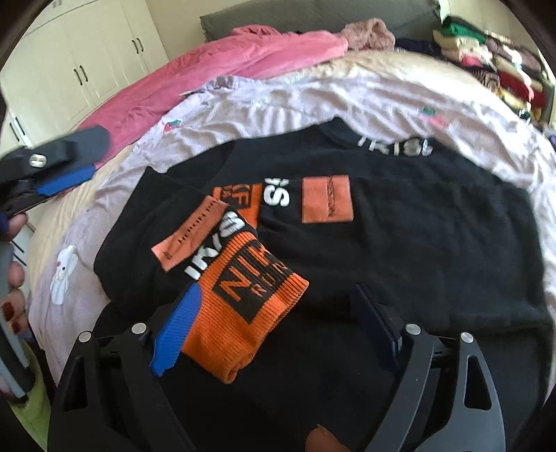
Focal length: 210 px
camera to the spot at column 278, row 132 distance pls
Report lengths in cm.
27.3 cm or so.
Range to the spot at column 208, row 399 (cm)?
The depth is 9.2 cm.
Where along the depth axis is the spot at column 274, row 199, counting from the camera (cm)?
That's 17.6 cm.
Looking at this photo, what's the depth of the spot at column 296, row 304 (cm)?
Approximately 12.5 cm.
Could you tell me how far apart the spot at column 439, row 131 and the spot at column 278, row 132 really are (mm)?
Somewhere around 238 mm.
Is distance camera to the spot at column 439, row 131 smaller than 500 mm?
Yes.
